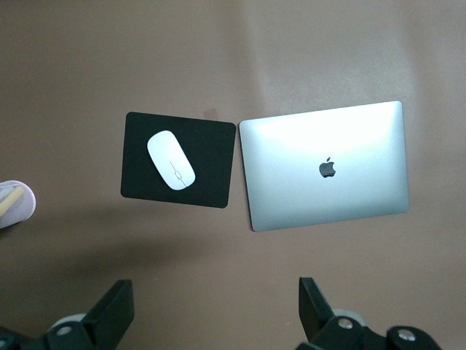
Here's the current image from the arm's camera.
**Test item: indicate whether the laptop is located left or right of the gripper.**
right

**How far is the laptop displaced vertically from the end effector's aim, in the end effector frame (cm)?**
up: 5 cm

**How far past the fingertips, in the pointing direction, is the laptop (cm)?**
37 cm

